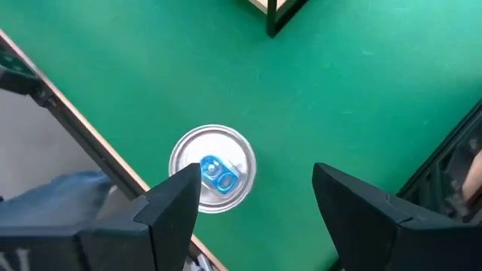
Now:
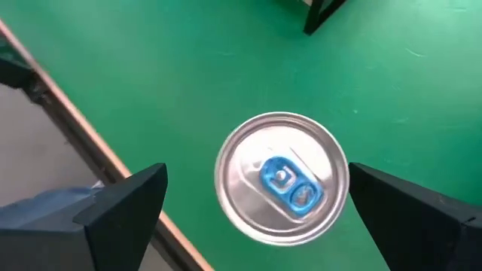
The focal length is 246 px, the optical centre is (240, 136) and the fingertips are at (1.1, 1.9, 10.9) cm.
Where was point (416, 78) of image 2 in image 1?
[364, 74]
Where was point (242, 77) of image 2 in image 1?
[214, 77]
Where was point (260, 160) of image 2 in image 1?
[198, 155]
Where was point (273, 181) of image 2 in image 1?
[206, 171]
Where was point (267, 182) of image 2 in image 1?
[202, 170]
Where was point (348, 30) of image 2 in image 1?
[306, 32]
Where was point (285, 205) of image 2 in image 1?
[214, 185]
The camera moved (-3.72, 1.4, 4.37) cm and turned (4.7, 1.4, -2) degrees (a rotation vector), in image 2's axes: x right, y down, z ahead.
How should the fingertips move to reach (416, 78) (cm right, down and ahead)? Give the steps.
In image 1: (364, 74)
Lens distortion: small
Without the rotation = (364, 74) rotated by (-4.7, -1.4, 2) degrees = (356, 100)
Disparity in x = 356 - 416 = -60 px
Pixels from centre = 356 - 240 = 116 px
Depth = (focal length * move right - pixels from centre * move ahead) / disparity = (246 * (-3.72) - 116 * 4.37) / (-60) = (-915.12 - 506.92) / (-60) = -1422.04 / (-60) = 23.7 cm
Right of the camera ~ 17.2 cm
Down from the camera ~ -5.6 cm
Offset = (right, down, depth) - fingertips = (17.2, -5.6, 23.7) - (1.1, 1.9, 10.9) = (16.1, -7.5, 12.8) cm
Would closing now pinch that exact spot? no
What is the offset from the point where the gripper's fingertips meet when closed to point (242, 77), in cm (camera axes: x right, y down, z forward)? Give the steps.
In image 1: (214, 77)
Lens distortion: small
Without the rotation = (214, 77) rotated by (-4.7, -1.4, 2) degrees = (210, 97)
Disparity in x = 210 - 242 = -32 px
Pixels from centre = 210 - 240 = -30 px
Depth = (focal length * move right - pixels from centre * move ahead) / disparity = (246 * (-3.72) - (-30) * 4.37) / (-32) = (-915.12 - (-131.1)) / (-32) = -784.02 / (-32) = 24.5 cm
Right of the camera = (x - centre x) * depth / focal length = (242 - 240) * 24.5 / 246 = 0.2 cm
Down from the camera = (y - centre y) * depth / focal length = (77 - 136) * 24.5 / 246 = -5.9 cm
Offset = (right, down, depth) - fingertips = (0.2, -5.9, 24.5) - (1.1, 1.9, 10.9) = (-0.9, -7.8, 13.6) cm
Would closing now pinch that exact spot? no
